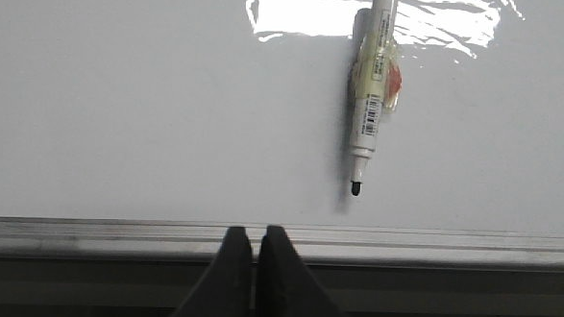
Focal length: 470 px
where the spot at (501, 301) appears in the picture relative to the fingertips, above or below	below
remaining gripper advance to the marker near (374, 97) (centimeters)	16.3
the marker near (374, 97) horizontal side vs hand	right
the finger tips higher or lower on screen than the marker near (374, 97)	lower
